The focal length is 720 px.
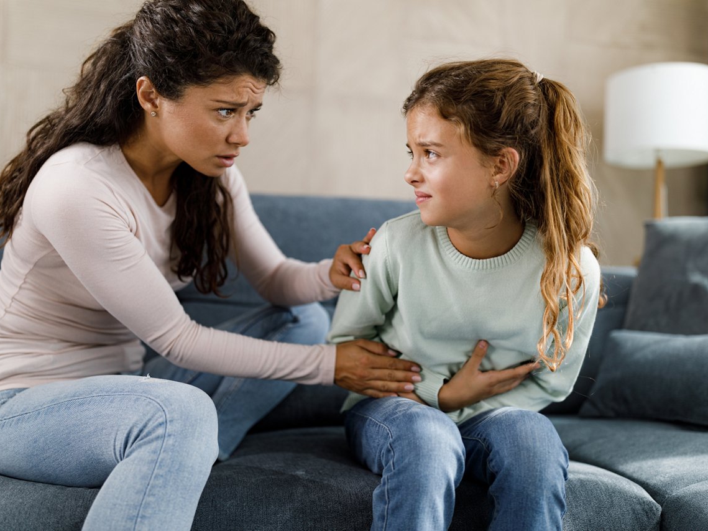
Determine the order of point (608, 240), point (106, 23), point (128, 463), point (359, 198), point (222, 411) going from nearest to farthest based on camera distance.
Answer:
point (128, 463) < point (222, 411) < point (359, 198) < point (106, 23) < point (608, 240)

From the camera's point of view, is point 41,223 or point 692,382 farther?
point 692,382

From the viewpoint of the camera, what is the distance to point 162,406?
107cm

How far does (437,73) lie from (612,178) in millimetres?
1920

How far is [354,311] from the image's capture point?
4.58 ft

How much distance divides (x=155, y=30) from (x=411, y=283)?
65 cm

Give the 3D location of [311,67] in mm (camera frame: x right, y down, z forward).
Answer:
(-153, -717, 2590)

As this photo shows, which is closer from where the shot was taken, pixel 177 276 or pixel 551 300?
pixel 551 300

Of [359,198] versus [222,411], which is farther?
[359,198]

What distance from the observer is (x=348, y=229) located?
1.93m

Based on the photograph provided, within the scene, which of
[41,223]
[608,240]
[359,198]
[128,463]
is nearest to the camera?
[128,463]

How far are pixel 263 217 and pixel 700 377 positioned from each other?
1152mm

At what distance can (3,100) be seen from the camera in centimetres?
229

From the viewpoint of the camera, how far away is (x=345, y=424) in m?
1.46

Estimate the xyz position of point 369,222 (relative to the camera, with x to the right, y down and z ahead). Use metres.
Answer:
(0.04, -0.12, 1.95)

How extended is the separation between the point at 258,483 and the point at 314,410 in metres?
0.51

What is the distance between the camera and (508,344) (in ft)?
4.42

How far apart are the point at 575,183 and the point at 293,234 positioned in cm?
84

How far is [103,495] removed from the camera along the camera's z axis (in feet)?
3.26

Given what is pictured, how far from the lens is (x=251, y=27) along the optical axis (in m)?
1.30

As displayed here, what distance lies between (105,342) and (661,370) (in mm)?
1284

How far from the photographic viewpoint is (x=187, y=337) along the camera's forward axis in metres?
1.32

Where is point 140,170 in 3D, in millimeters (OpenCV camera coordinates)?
(-424, -190, 1429)
